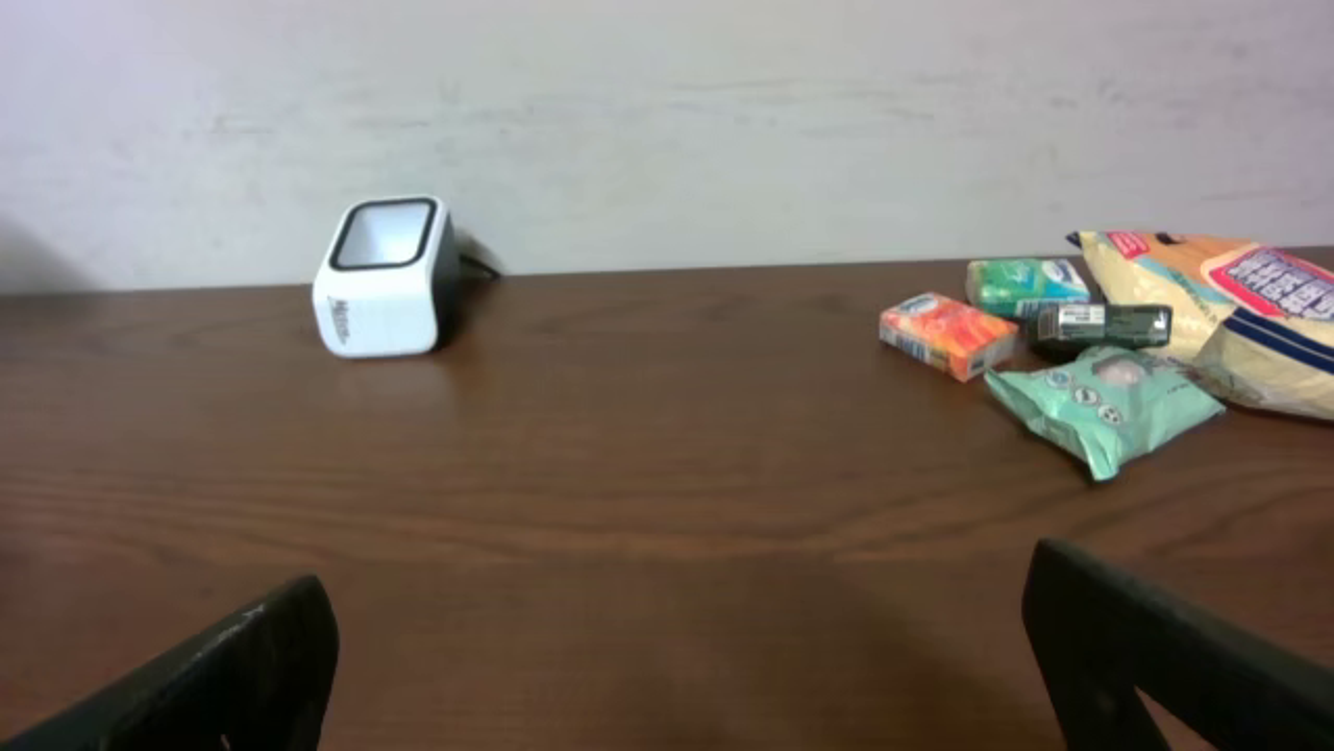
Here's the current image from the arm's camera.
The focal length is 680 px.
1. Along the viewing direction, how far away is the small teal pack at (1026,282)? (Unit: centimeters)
47.6 cm
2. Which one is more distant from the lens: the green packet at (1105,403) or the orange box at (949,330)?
The orange box
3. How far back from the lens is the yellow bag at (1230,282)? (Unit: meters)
0.419 m
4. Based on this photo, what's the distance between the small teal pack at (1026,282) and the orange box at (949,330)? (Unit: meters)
0.095 m
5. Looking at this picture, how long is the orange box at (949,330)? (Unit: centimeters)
8.2 cm
